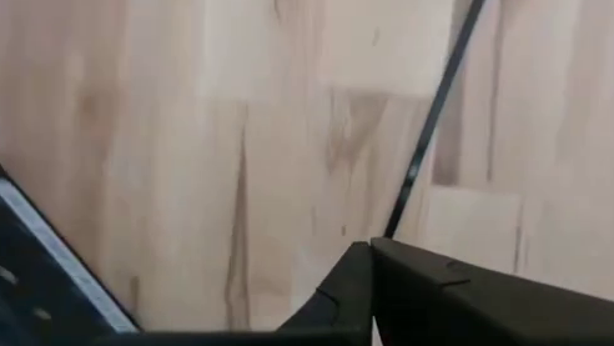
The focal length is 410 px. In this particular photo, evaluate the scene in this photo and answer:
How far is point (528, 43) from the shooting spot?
0.14m

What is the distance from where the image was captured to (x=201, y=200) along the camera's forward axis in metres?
0.15

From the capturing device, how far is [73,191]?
0.16 m

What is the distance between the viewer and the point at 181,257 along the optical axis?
153mm

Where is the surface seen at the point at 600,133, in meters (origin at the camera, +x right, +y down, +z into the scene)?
(0.107, -0.015, 0.140)

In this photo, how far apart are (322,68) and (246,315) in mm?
96

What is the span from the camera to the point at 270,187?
5.92 inches

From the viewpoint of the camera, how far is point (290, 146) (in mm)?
150

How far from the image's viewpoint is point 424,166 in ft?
0.48

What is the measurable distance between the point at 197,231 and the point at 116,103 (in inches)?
2.24

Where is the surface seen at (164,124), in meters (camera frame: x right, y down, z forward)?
(-0.053, -0.018, 0.154)

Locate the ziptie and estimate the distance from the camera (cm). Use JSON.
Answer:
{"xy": [437, 95], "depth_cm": 14.5}

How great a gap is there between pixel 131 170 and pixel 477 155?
12.8 cm

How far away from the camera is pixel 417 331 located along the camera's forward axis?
7.0cm

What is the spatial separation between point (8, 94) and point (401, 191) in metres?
0.15
